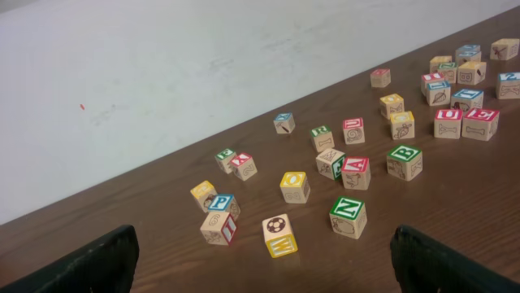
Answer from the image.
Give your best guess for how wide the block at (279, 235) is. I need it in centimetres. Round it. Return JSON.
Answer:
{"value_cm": 3}
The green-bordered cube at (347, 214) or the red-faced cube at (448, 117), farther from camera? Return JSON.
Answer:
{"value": "red-faced cube"}
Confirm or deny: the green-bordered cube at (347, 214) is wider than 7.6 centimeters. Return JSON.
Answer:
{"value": false}
